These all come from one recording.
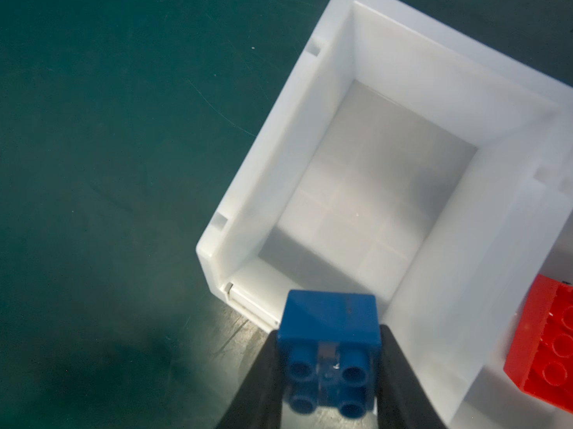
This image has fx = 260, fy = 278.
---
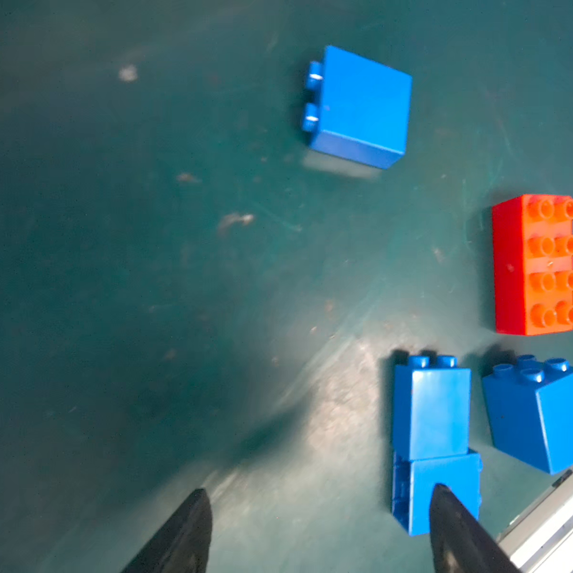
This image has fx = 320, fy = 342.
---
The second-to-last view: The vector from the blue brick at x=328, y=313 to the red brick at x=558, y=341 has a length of 16.7 cm.
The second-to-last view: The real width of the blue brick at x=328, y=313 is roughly 2.9 cm.
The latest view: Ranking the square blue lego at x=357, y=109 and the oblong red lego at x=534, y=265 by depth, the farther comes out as the oblong red lego.
